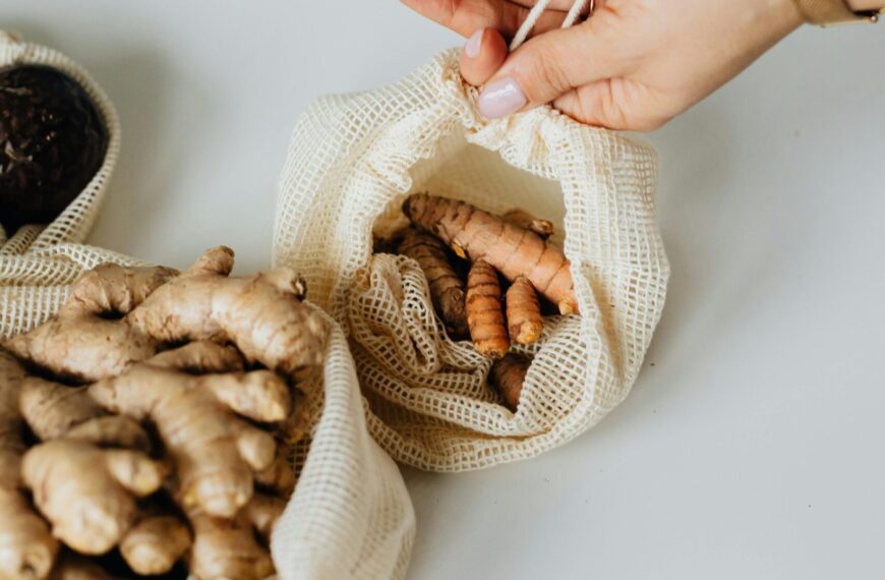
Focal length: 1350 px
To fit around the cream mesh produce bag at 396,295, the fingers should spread eighteen centimetres.
